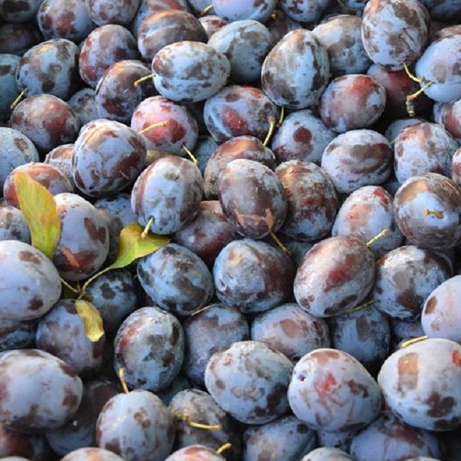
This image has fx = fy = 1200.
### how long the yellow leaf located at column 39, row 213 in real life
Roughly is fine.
About 4 cm, I think.

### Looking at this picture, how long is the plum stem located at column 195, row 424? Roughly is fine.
Around 2 cm, longest side.

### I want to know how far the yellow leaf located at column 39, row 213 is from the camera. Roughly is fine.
Approximately 53 cm.

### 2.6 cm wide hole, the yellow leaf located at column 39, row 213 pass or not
Yep.

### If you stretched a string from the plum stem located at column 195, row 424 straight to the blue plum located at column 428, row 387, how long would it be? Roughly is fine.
Approximately 10 cm.

